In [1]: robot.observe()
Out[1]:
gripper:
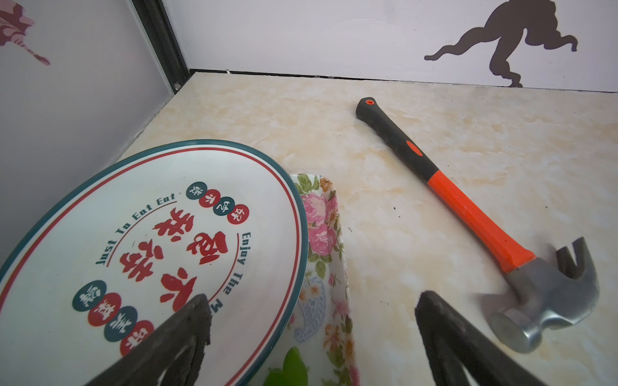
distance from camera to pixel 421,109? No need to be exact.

32 centimetres

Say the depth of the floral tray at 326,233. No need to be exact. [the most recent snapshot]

18 centimetres

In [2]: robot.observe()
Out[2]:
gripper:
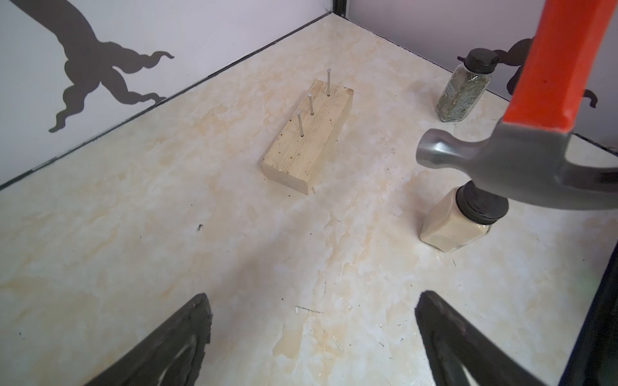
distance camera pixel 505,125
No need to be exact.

10 centimetres

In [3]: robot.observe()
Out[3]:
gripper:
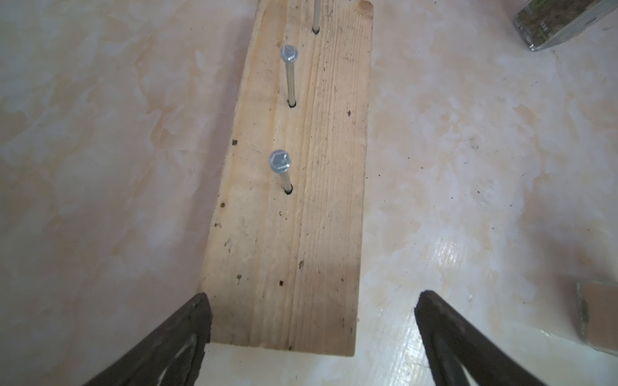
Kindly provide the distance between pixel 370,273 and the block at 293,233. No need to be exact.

7 centimetres

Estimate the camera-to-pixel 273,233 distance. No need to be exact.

11 centimetres

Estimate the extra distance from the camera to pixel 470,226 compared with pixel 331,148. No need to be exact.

4 centimetres

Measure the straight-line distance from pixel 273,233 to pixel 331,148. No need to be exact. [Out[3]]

6 centimetres

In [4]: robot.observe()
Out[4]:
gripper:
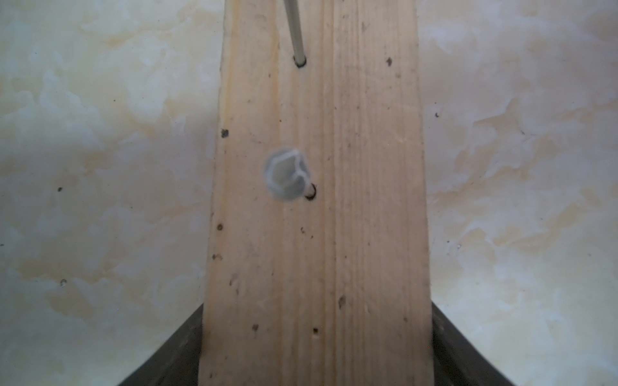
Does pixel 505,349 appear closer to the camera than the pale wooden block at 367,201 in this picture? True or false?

false

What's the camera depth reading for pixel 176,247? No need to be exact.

12 centimetres

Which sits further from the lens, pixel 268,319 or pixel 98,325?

pixel 98,325

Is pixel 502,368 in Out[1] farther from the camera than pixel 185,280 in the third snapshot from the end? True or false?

false

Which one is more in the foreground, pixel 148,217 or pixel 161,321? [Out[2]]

pixel 161,321

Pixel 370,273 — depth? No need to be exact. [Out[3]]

15 centimetres

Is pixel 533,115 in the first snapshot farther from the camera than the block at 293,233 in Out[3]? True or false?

true

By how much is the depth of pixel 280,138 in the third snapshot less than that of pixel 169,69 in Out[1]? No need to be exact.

27 centimetres

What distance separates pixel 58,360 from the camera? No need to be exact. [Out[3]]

12 centimetres

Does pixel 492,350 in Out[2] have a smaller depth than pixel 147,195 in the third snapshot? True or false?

true

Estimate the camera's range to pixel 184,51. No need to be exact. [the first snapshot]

41 centimetres

